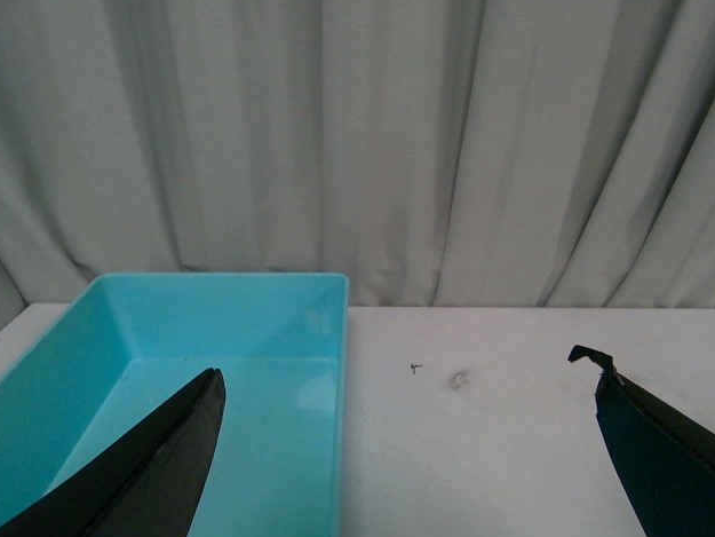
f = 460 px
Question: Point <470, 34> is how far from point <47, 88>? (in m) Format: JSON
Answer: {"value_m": 0.385}

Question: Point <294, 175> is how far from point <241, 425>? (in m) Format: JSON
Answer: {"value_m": 0.246}

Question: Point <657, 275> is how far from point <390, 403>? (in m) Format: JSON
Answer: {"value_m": 0.365}

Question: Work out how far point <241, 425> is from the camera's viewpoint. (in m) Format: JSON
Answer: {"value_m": 0.408}

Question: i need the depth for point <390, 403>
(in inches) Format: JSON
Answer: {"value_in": 17.2}

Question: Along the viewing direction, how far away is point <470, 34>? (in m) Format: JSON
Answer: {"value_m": 0.403}

